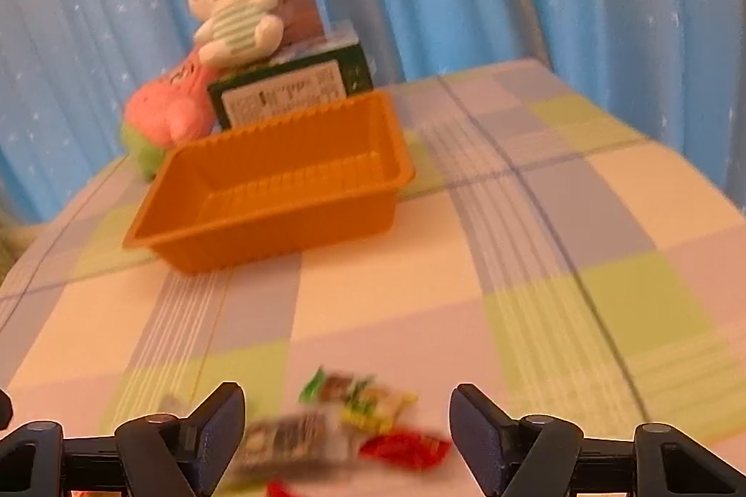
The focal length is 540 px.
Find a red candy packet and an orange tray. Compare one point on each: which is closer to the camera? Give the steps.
Red candy packet: at (402, 447), depth ≈ 28.0 cm
Orange tray: at (306, 179), depth ≈ 61.5 cm
Compare the depths: 28.0 < 61.5
Answer: red candy packet
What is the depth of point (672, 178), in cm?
44.5
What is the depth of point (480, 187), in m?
0.522
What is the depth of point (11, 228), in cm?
136.4
